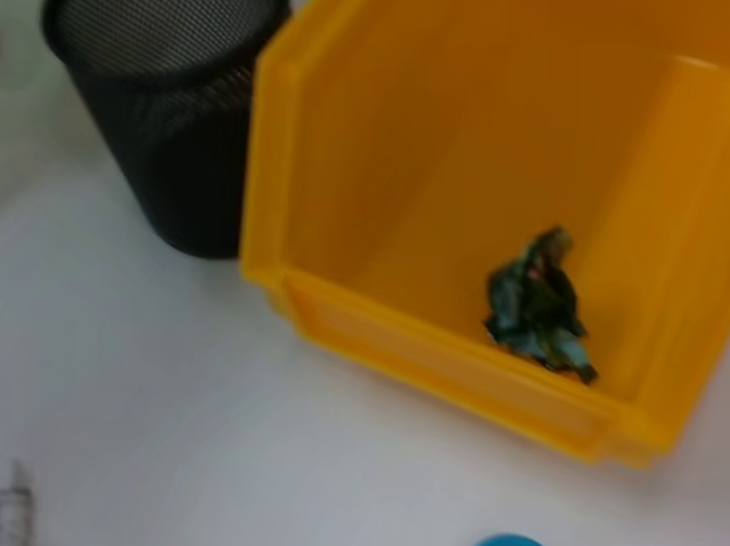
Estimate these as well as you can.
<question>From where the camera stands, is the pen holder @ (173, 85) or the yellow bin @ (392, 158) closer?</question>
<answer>pen holder</answer>
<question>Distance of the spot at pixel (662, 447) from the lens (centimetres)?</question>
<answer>21.2</answer>
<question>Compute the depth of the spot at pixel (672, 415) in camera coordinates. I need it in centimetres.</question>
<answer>21.3</answer>
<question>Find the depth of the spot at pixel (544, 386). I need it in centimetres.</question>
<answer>22.7</answer>
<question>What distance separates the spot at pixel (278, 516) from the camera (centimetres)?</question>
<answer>27.4</answer>
